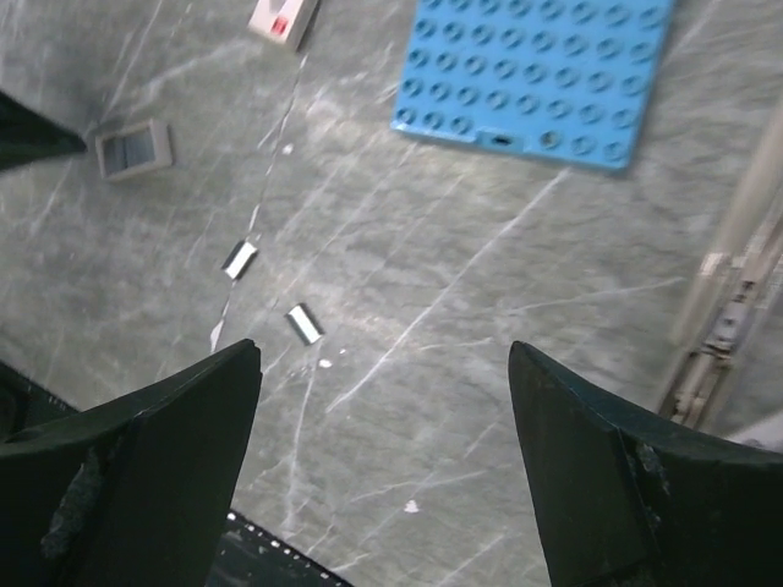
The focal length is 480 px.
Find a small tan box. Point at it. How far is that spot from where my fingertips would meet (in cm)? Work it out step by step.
Where the fingertips would meet: pixel (383, 350), depth ≈ 14.9 cm
Small tan box: pixel (137, 149), depth ≈ 34.8 cm
Ahead = object depth - fingertip depth = 34.8 - 14.9 = 19.9 cm
Right of the fingertips ≈ -18.6 cm
Down from the fingertips ≈ -12.1 cm
Straight-line distance = √(ahead² + right² + down²) = √(19.9² + (-18.6)² + (-12.1)²) = 29.8 cm
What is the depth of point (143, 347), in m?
0.36
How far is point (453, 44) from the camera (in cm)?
25.9
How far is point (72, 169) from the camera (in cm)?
37.3
